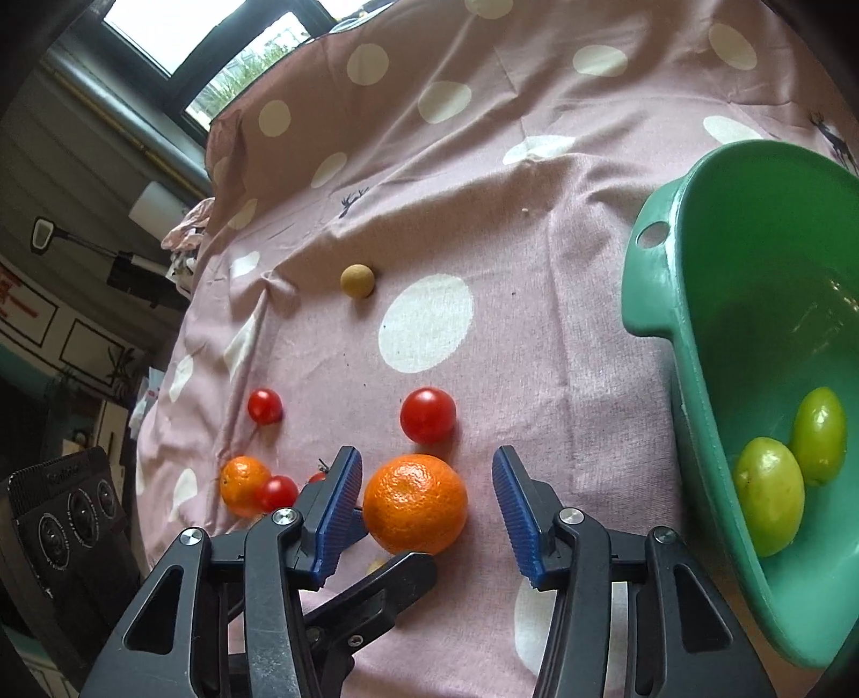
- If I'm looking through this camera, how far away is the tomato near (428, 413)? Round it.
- 0.16m
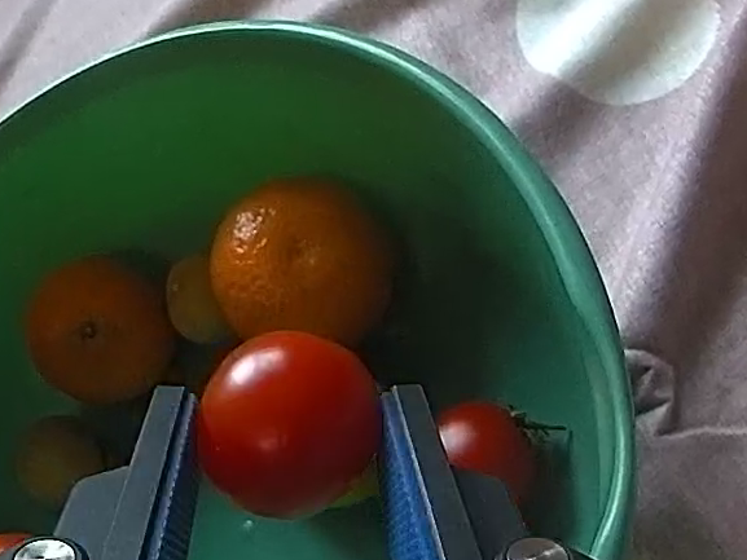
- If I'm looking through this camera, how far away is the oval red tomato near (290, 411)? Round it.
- 0.11m
